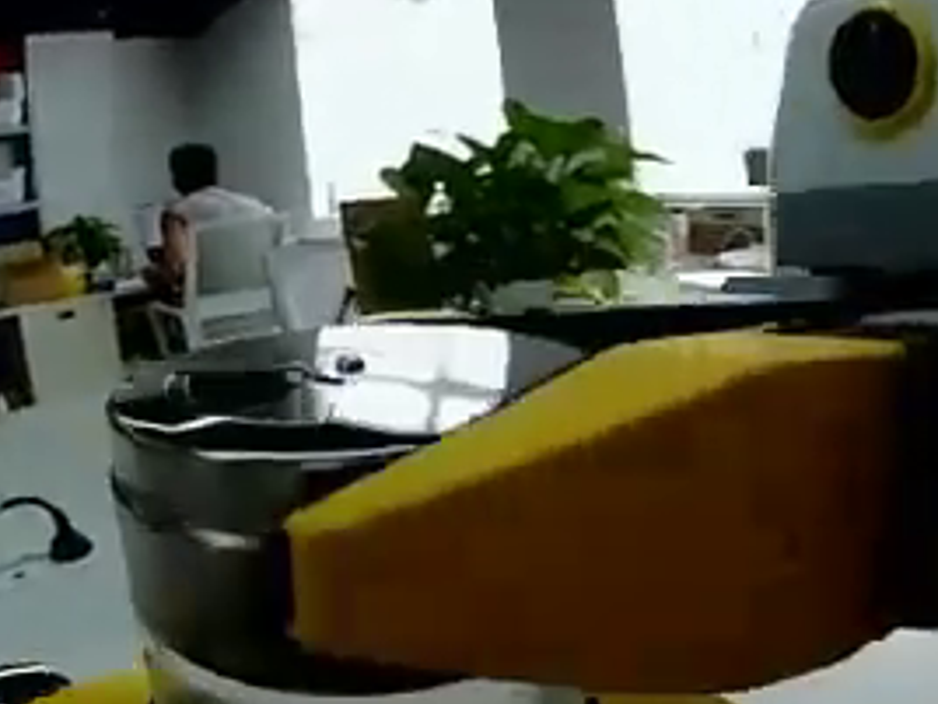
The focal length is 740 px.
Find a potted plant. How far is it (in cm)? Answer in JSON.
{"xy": [516, 222], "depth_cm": 91.4}
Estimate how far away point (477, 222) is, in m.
0.945
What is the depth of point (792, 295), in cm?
12.3
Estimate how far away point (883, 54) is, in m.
0.109
